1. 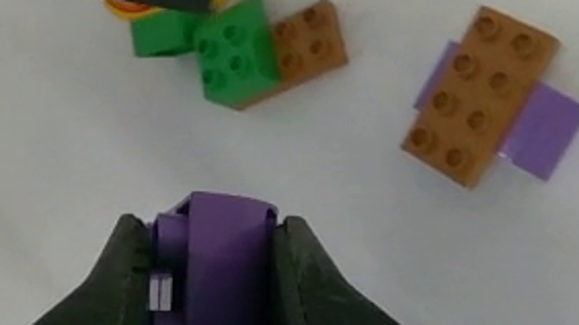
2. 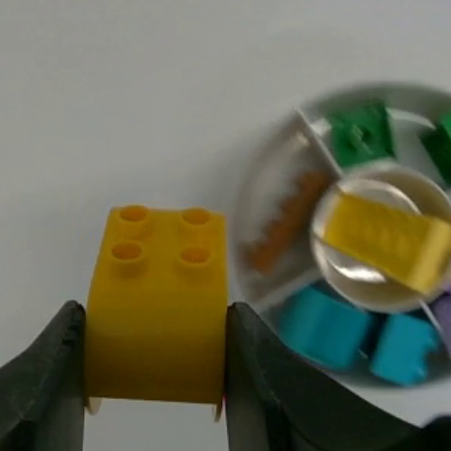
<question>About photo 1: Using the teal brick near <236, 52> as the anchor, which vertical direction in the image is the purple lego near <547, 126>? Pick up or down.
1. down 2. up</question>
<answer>1</answer>
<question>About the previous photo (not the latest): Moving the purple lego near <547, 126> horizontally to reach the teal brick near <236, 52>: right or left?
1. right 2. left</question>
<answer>2</answer>
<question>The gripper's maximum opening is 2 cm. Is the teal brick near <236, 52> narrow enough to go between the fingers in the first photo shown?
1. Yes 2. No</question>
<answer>2</answer>
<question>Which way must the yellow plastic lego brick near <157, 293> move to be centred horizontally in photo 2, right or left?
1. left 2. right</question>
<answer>2</answer>
